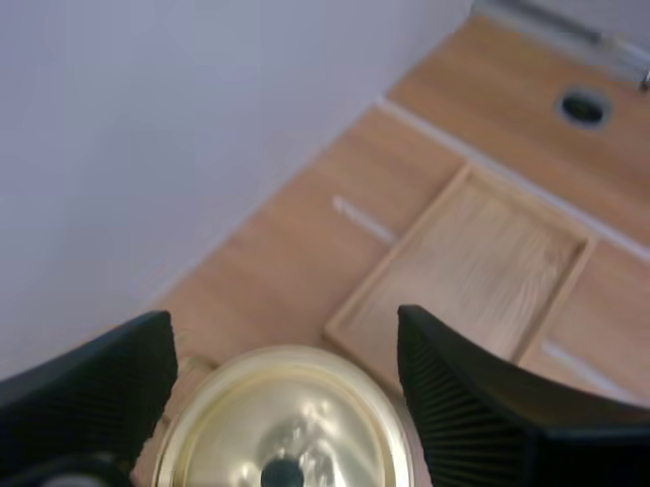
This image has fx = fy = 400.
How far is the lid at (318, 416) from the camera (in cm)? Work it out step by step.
Actual span ≈ 14.8 cm
Edge pixels: (180, 416), (396, 416)
Apparent span = 396 - 180 = 216 px
Depth = focal length × actual span / apparent span = 400 × 14.8 / 216 = 27.4 cm
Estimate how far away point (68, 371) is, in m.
0.08
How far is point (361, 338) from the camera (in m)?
0.37
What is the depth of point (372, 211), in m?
0.44
